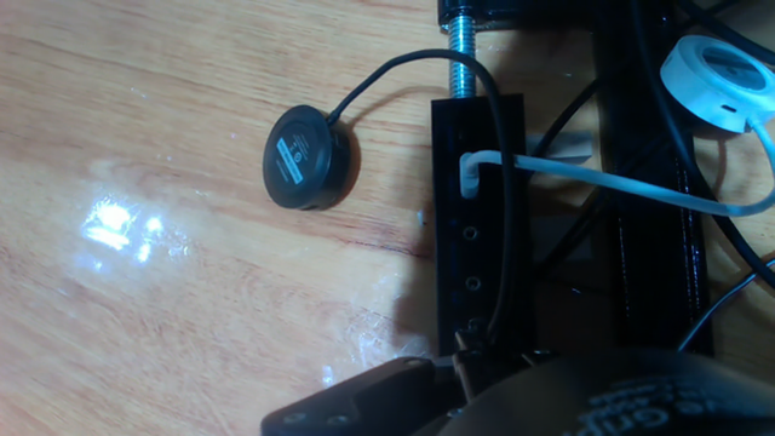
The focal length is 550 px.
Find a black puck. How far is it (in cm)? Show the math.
Position in the image: (308, 145)
Endpoints: (306, 105), (306, 208)
Size in pixels = 208 − 105 = 103 px
Actual size ≈ 5.8 cm
Distance from the camera = focal length × actual size / size in pixels = 550 × 5.8 / 103 = 31.0 cm
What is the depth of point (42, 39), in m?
0.386
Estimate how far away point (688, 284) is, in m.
0.282
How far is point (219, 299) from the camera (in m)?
0.339
